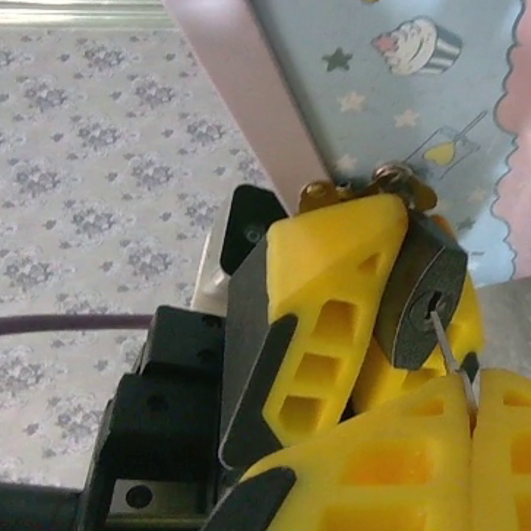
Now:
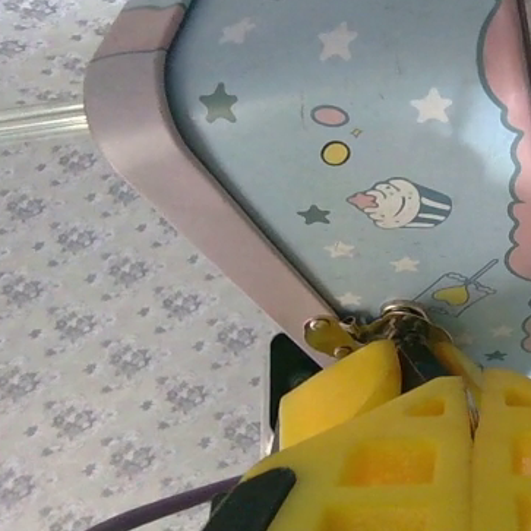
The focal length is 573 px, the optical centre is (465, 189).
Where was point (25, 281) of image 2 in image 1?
out of view
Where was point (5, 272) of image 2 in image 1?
out of view
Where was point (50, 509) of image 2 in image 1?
out of view
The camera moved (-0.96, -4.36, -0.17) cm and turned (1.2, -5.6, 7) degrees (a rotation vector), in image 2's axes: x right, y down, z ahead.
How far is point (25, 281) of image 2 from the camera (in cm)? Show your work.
Match in image 1: out of view, so can't triangulate
Depth by eye ≈ 73.1 cm
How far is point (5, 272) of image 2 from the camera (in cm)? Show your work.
Match in image 1: out of view, so can't triangulate
Depth by eye ≈ 73.3 cm
